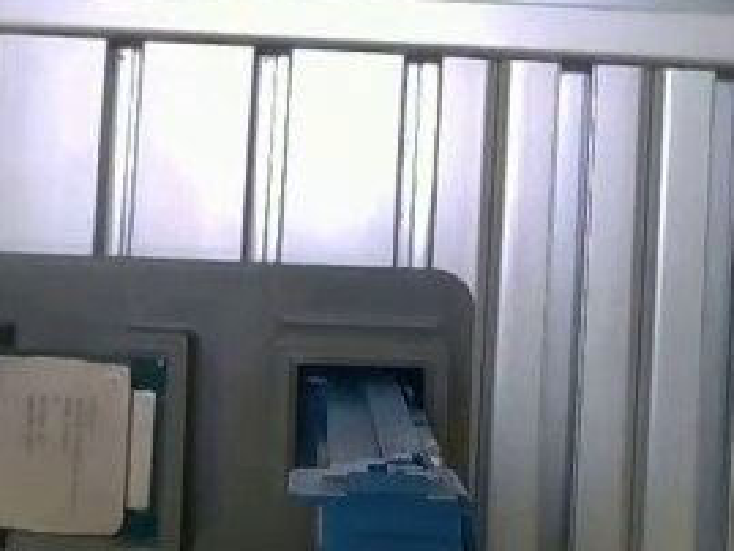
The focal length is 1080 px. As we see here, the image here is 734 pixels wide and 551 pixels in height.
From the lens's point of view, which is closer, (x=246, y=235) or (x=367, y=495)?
(x=367, y=495)

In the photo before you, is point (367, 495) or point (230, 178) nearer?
point (367, 495)

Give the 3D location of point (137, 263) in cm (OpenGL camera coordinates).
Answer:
(-5.9, 0.3, -27.2)

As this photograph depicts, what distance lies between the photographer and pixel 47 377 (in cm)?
25.9

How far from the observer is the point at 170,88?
277mm

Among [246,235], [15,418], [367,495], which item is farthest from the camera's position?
[246,235]

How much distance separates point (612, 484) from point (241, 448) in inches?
3.72

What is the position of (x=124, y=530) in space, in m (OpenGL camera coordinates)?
(-0.059, -0.062, -0.266)

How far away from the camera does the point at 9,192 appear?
0.909ft

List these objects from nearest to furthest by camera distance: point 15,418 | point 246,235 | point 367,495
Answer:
point 367,495, point 15,418, point 246,235

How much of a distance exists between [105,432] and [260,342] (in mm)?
44

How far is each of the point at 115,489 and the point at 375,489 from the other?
157 millimetres

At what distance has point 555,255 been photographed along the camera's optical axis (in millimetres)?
281

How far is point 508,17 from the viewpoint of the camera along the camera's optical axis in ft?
0.913

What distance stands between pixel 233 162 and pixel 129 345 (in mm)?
54

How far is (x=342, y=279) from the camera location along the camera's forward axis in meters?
0.274

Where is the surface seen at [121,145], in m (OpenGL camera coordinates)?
(-0.065, 0.034, -0.279)

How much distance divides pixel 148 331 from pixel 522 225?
0.325 feet

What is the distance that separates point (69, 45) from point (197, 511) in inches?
4.92

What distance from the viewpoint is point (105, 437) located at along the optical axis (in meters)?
0.260

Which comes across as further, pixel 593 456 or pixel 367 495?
pixel 593 456

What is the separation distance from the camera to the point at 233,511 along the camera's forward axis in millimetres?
275

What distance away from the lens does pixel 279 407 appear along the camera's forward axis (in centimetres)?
25.4
